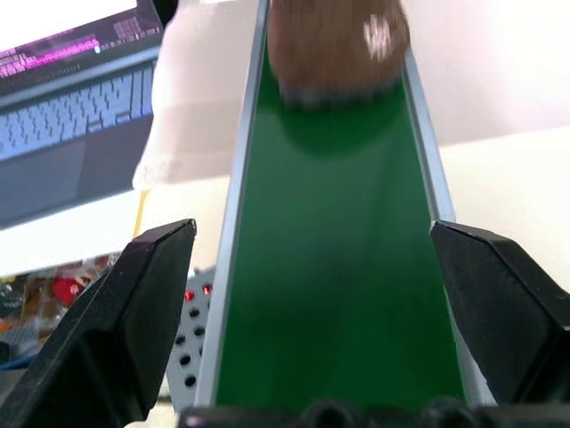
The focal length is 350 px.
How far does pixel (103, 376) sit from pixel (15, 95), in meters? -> 0.580 m
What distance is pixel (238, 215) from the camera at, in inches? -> 5.7 in
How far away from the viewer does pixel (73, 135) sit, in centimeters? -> 43.6 cm
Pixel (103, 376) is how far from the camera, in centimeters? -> 6.1 cm
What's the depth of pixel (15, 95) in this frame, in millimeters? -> 484 mm
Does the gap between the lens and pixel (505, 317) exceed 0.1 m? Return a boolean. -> false
